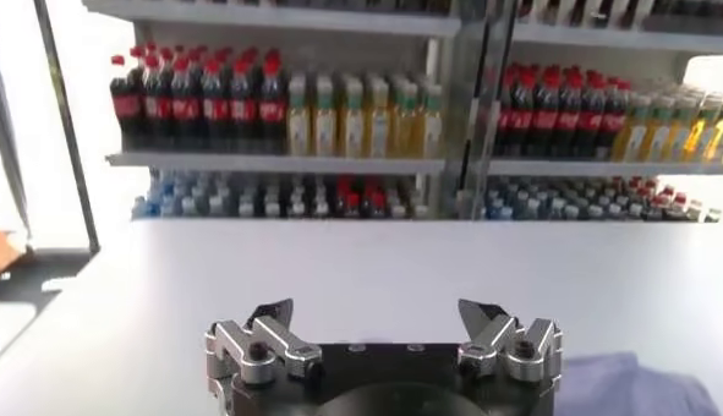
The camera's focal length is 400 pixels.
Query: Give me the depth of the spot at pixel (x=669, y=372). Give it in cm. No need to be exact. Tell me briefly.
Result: The depth is 36cm.
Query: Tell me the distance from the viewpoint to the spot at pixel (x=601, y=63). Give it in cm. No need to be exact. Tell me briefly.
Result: Looks like 144cm.
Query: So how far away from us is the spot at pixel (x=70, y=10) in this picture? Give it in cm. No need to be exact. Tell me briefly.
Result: Maybe 130cm.
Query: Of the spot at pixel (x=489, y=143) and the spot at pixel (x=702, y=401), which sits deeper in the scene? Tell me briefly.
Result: The spot at pixel (x=489, y=143) is farther.
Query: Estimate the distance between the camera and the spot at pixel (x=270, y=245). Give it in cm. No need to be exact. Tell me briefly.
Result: Depth: 51cm.
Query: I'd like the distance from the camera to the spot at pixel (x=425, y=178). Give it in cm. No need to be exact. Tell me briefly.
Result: That's 141cm.
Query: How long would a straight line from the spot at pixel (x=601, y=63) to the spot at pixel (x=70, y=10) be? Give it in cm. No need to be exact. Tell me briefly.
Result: They're about 182cm apart.
